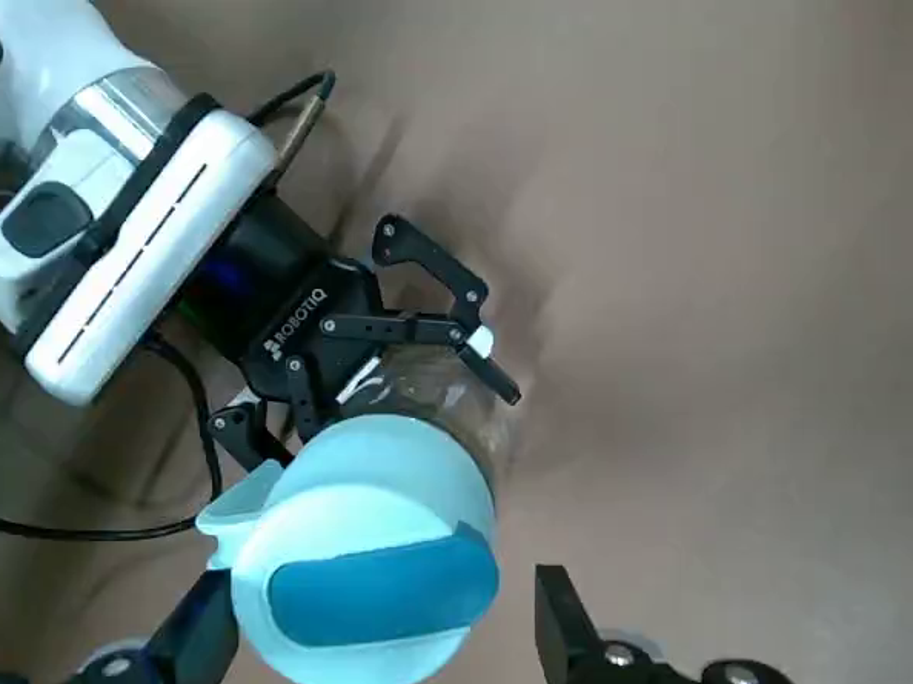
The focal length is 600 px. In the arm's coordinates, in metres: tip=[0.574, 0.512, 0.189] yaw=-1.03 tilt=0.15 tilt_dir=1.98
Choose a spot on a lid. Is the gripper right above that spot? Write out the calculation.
Lid: at (358, 560)
Going straight down, the gripper lands at: (390, 580)
Gap right in the image ≈ -0.002 m
Gap up in the image ≈ 0.015 m
Image right, in the arm's axes = (cos(yaw), sin(yaw)) = (cos(-1.03), sin(-1.03)) = (0.515, -0.857)
Image up, in the arm's axes = (-sin(yaw), cos(yaw)) = (0.857, 0.515)
Move = gap right * image right + gap up * image up = -0.002 * (0.515, -0.857) + 0.015 * (0.857, 0.515) = (0.012, 0.009) m
New position = tip + move = (0.574, 0.512) + (0.012, 0.009) = (0.586, 0.521) m
Length of the move = sqrt(0.012^2 + 0.009^2) = 0.015 m
Lined up (within 0.02 m)? 0.015 < 0.02, so yes
